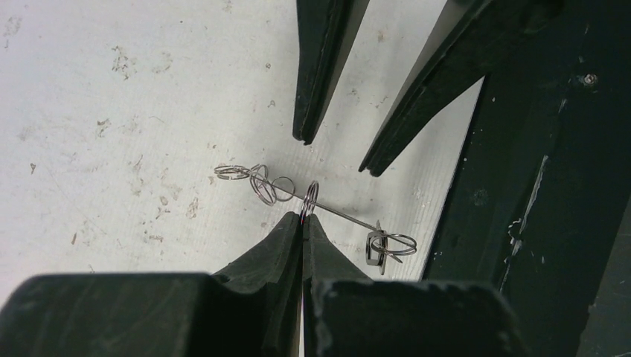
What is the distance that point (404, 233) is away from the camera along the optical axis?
0.953 ft

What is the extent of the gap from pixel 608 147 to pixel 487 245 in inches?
5.00

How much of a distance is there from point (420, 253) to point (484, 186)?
81mm

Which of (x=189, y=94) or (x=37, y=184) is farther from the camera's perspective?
(x=37, y=184)

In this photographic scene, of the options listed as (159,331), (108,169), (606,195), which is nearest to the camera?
(159,331)

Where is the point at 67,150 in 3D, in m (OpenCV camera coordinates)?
(-0.265, -0.034, 0.342)

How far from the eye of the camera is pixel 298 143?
12.02 inches

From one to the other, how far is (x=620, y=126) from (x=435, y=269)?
19.3 cm

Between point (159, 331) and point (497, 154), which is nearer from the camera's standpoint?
point (159, 331)

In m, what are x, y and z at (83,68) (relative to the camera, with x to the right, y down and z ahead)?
(-0.246, -0.123, 0.341)

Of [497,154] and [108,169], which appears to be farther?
[108,169]

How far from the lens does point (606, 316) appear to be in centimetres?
26.6

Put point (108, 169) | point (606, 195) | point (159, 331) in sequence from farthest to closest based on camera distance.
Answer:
point (108, 169)
point (606, 195)
point (159, 331)

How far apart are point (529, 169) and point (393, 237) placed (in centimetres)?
13.0

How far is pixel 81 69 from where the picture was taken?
34.1 centimetres

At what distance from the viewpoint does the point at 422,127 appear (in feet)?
0.365

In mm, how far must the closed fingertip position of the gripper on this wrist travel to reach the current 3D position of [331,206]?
152

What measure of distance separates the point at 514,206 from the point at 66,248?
446 mm

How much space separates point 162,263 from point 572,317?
377 mm

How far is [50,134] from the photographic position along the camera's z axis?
1.134ft

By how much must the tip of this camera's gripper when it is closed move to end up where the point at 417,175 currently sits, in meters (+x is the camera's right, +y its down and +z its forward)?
(0.098, -0.023, 0.140)

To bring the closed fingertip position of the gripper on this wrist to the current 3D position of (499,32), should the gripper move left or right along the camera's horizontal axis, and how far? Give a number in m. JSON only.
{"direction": "right", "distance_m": 0.053}

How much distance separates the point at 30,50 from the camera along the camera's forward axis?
1.150ft

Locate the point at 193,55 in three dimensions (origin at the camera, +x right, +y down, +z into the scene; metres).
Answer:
(-0.121, -0.128, 0.322)

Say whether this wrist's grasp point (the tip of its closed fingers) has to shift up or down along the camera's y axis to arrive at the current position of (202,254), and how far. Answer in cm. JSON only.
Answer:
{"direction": "down", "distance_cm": 5.5}

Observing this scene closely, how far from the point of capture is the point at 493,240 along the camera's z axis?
0.279 meters

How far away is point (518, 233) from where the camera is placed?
0.276m
